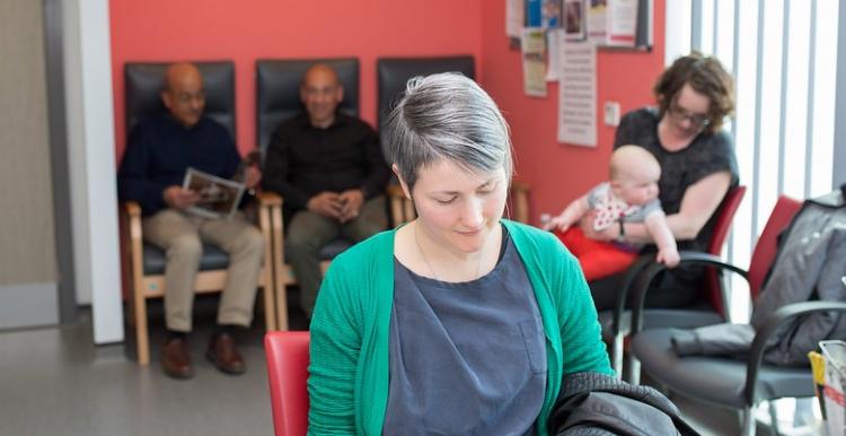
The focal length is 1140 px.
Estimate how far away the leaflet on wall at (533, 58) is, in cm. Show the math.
Endpoints: (533, 28), (535, 97)
Actual size ≈ 32.5 cm
Size in the image = √((535 − 533)² + (97 − 28)²) = 69 px
Depth = focal length × actual size / size in the image = 1140 × 32.5 / 69 = 537.0 cm
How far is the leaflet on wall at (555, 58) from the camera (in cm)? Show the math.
Endpoints: (554, 29), (553, 81)
Actual size ≈ 24.0 cm
Size in the image = √((554 − 553)² + (81 − 29)²) = 52 px
Depth = focal length × actual size / size in the image = 1140 × 24.0 / 52 = 526.2 cm
